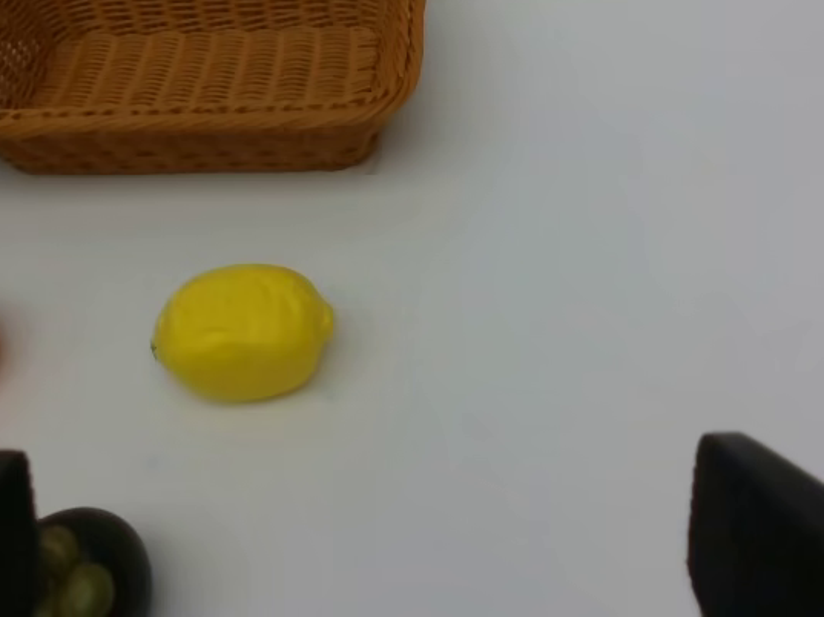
If the left arm grips the lemon across its width and the right arm grips the tan basket at x=164, y=126 the same way, which arm's gripper is open wider, right arm or left arm? Right arm.
Taking error as where the robot ended minus where it should be, in image x increasing rightward: if it should be at the lemon but ended at the mangosteen, is the error negative or positive? Negative.
If a spotlight crossed the photo starting at the left edge, would it light the mangosteen before or after lighting the centre? Before.
Which half of the photo, left or right, would you crop off to get rid of the lemon? Left.
Gust hitting the tan basket at x=164, y=126 on its centre-facing side: would it move left or right in the photo? Left.
